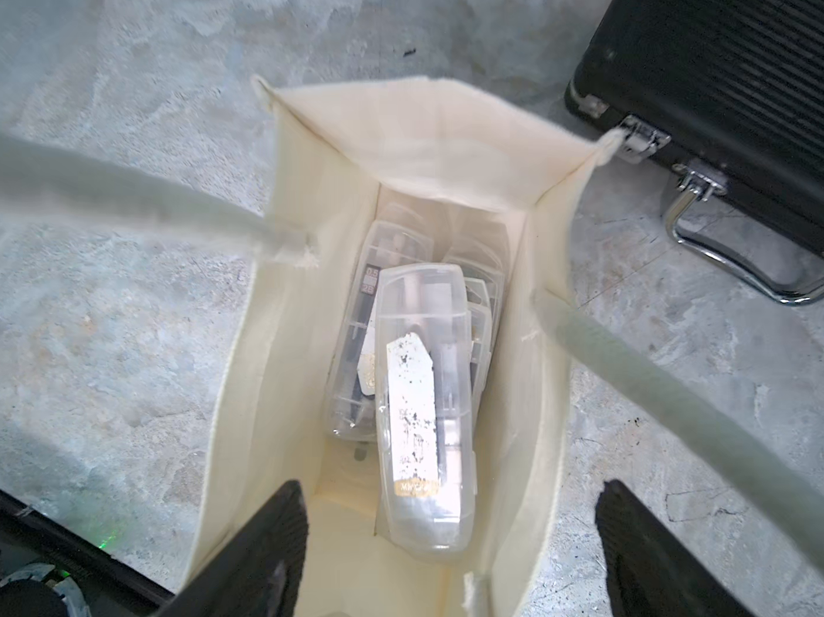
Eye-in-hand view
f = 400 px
Should the TCP slide left or right to align with the black briefcase?
right
With 310 mm more along my pointing direction, would I still be short of the black briefcase? Answer yes or no.
no
In the image seen by the wrist camera, must the arm shift upward or downward to aim at the black briefcase?
up
